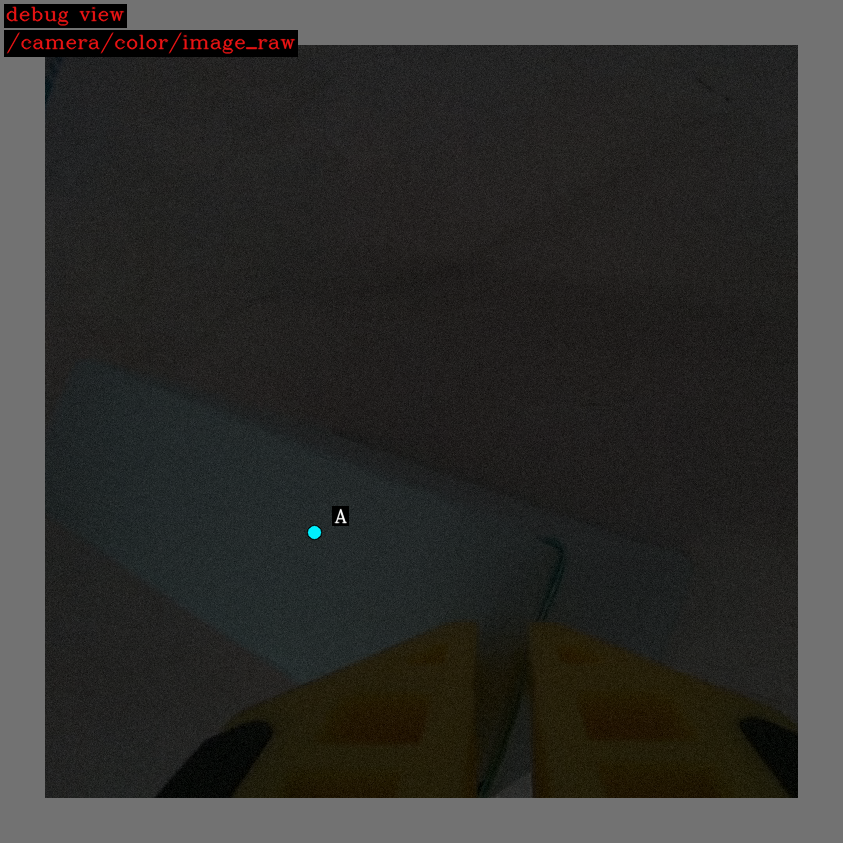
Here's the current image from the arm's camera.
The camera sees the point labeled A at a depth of 11.8 cm.
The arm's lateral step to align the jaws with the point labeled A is 3.6 cm to the left.
